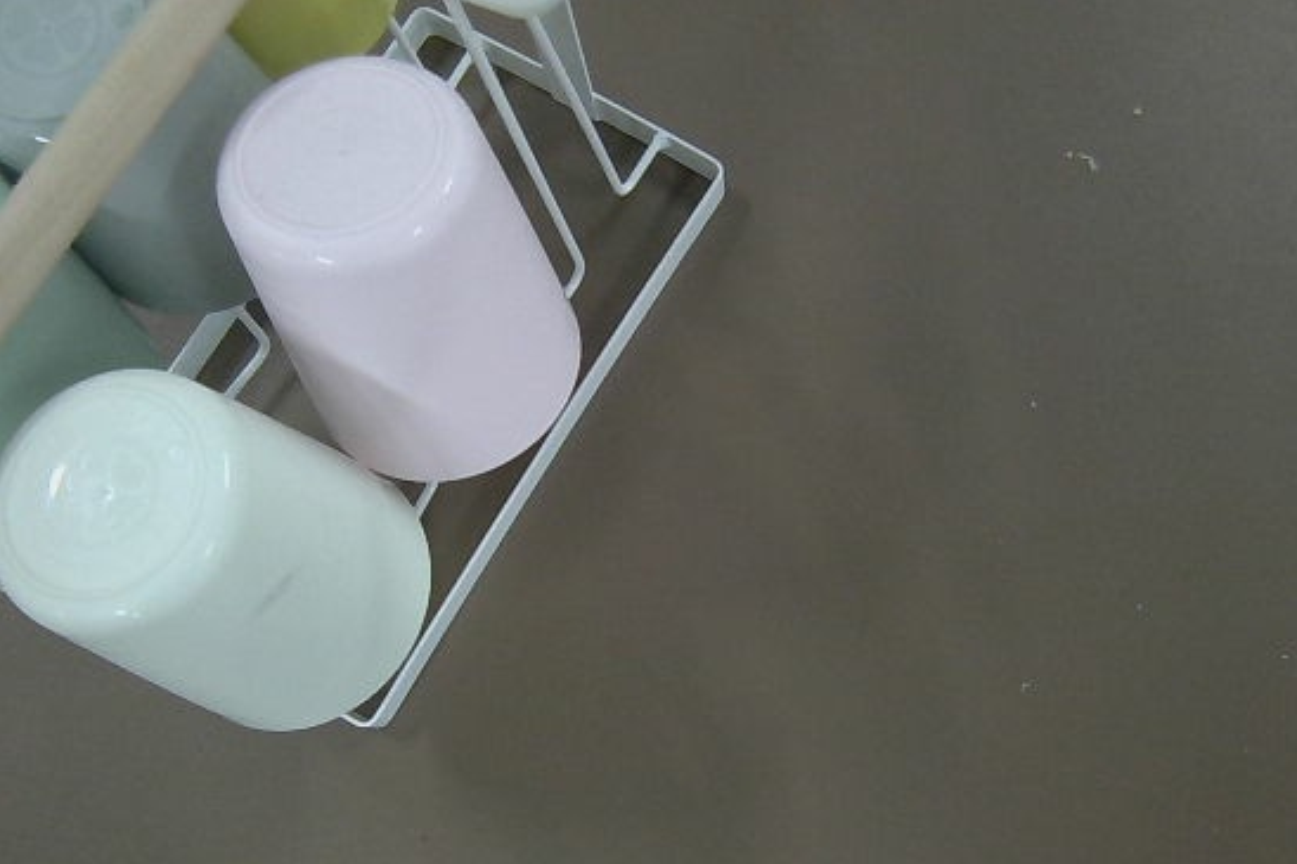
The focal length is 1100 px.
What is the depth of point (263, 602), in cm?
23.4
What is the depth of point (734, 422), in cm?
38.1
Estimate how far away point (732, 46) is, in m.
0.405
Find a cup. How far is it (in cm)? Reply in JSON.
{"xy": [171, 529], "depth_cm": 21.7}
